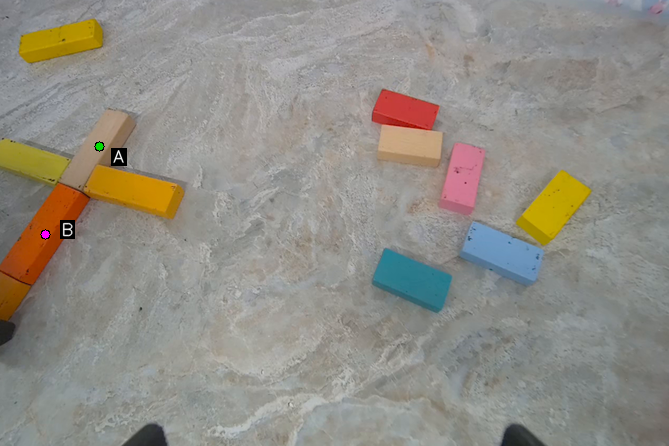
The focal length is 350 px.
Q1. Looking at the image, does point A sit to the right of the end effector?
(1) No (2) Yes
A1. (1)

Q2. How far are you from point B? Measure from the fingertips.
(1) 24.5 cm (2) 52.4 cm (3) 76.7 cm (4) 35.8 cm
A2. (4)

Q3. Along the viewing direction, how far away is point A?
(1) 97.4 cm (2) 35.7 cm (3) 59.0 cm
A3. (2)

